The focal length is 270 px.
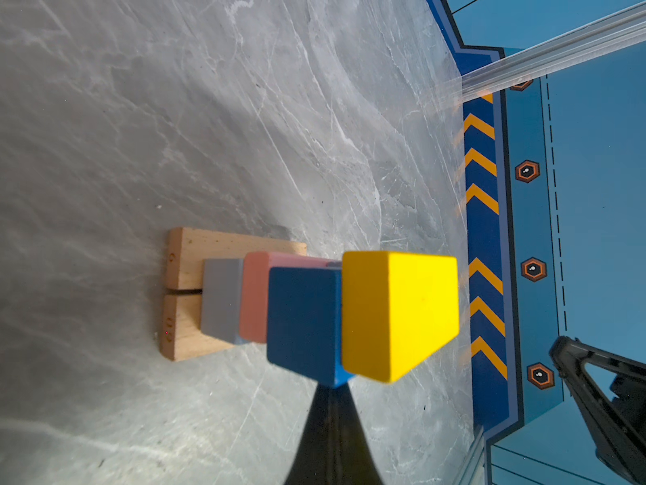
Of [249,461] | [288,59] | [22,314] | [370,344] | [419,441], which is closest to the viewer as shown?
[370,344]

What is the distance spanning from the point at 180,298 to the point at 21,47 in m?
0.10

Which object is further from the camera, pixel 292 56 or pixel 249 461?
pixel 292 56

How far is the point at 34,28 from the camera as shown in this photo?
97 millimetres

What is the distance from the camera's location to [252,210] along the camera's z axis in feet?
0.53

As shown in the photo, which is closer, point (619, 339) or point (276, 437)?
point (276, 437)

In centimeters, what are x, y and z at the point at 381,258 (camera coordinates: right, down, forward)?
(1.5, 0.4, 6.7)

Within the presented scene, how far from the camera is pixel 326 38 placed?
22.1 cm

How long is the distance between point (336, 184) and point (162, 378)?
163 millimetres

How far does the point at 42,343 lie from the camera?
0.10 meters

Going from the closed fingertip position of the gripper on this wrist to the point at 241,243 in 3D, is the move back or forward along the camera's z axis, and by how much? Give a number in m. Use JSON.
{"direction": "forward", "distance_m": 0.043}

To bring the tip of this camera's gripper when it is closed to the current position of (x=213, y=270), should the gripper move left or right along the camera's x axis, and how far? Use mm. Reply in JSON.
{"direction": "left", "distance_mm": 49}

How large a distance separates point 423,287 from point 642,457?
19.2cm

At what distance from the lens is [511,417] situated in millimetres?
553

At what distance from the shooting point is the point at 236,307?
10.3 cm

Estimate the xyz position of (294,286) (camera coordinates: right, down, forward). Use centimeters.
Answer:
(-0.9, 1.2, 8.3)

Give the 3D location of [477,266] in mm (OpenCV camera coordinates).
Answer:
(358, 51, 614)

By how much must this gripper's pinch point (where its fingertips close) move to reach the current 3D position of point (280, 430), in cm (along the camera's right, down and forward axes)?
(-2.9, 5.9, 7.6)

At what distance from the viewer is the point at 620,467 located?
0.16 meters

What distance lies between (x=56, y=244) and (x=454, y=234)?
1.646 ft

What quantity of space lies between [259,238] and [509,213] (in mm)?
626

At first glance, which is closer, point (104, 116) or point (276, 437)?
point (104, 116)

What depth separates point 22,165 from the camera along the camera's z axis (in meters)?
0.09

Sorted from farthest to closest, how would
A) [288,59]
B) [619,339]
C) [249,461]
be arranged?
[619,339]
[288,59]
[249,461]

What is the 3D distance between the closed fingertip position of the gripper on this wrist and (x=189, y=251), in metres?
0.08

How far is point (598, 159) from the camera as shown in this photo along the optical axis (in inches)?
19.59

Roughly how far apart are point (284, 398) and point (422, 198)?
29.5 centimetres
